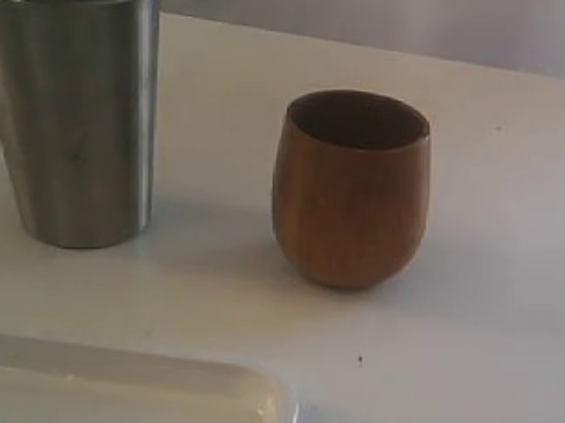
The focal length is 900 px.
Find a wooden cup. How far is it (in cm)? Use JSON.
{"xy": [351, 169], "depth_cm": 39.0}
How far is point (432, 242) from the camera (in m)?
0.491
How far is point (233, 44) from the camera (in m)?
0.707
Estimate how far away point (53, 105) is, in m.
0.387
